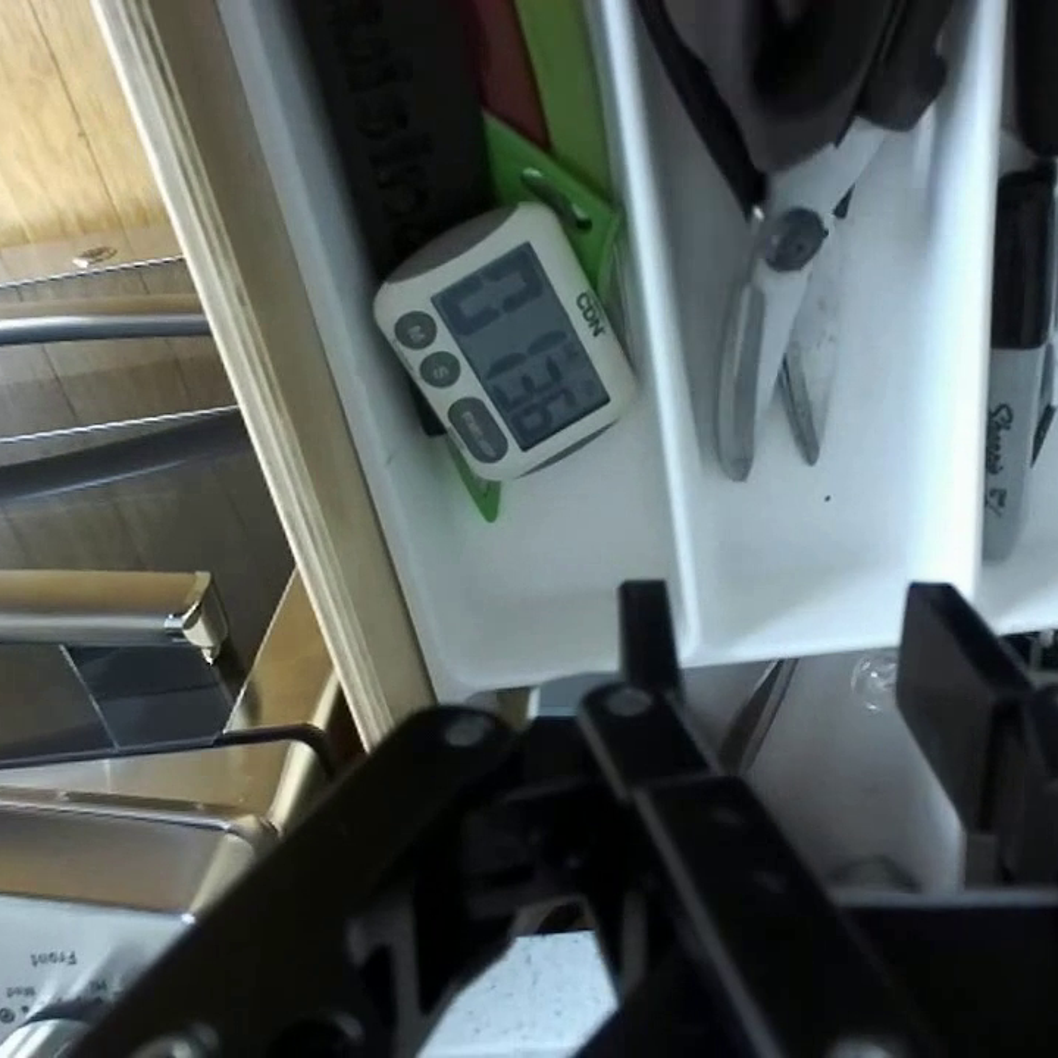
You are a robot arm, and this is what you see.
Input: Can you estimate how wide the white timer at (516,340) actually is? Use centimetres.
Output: Looks like 6.3 centimetres.
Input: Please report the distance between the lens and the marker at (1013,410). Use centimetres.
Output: Approximately 35.2 centimetres.
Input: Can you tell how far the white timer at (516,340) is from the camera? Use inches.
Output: Maybe 13.3 inches.
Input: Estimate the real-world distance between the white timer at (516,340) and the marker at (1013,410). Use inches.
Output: Roughly 6.4 inches.
